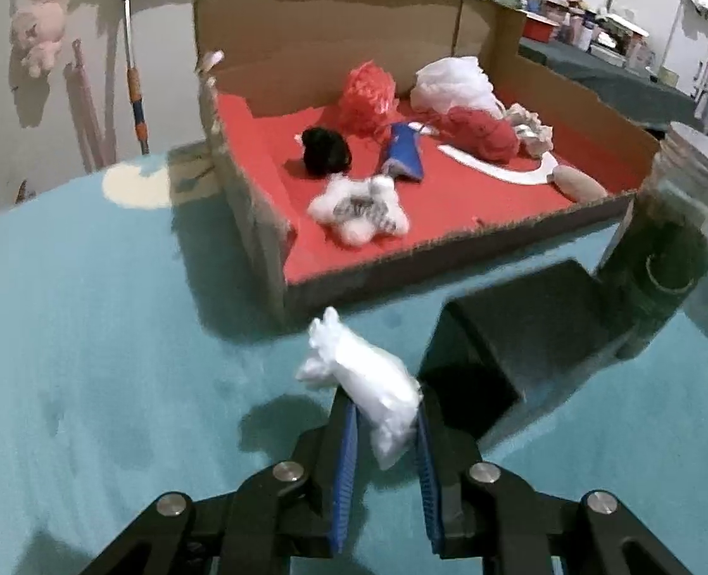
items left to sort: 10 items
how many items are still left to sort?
there are 10 items left to sort.

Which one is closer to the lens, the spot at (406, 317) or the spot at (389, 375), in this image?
The spot at (389, 375).

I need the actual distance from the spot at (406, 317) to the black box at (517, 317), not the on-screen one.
Approximately 8.5 cm.

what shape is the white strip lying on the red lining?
it's a curved strip, like an arc.

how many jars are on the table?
there's one jar on the table.

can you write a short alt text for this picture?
a gripper holds a crumpled white item above a blue-green surface, with a red-lined cardboard box of odds and ends behind it.

